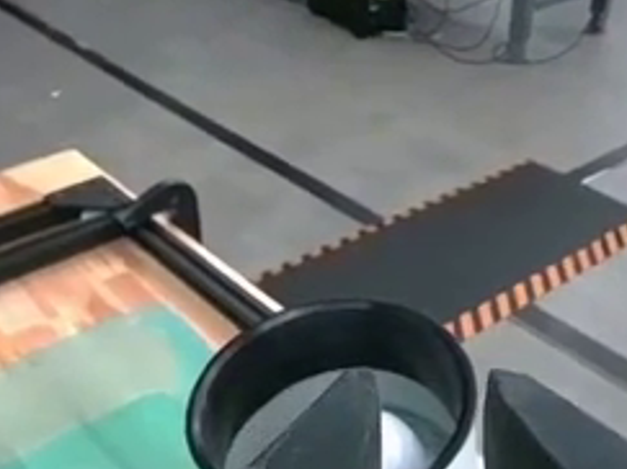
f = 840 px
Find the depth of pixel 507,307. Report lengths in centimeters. 201.1 cm
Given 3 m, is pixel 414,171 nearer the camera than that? yes
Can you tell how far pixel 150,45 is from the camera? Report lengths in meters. 3.466 m
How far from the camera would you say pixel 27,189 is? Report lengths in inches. 32.5 in
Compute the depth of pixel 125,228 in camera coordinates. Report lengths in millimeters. 742 mm
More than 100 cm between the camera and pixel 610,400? yes
